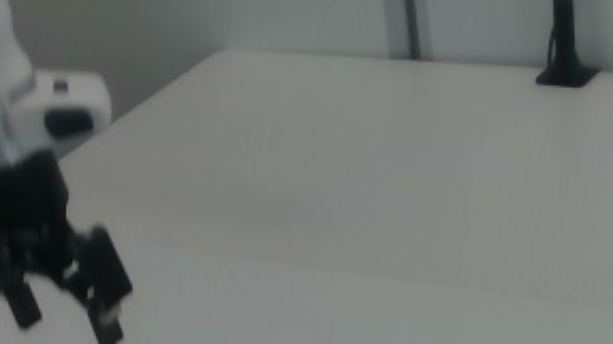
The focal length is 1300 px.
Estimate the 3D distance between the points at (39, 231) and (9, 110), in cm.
10.1
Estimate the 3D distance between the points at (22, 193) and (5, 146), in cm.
4.0
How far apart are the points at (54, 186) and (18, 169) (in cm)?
3.2
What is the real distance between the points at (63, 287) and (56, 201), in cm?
6.5
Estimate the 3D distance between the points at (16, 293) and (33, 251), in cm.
8.5
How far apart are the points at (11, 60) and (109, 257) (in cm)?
15.6
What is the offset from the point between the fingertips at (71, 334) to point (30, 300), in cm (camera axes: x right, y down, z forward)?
-3.7, -2.8, 1.6
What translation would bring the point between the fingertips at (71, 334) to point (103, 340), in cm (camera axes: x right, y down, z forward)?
3.4, 0.5, -3.9
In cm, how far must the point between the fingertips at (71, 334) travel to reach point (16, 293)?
5.5
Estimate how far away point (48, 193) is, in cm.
93.7
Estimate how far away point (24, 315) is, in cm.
104.5
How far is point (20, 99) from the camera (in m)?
0.891
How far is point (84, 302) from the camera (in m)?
0.972
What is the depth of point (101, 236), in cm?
94.6
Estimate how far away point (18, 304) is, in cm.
103.8
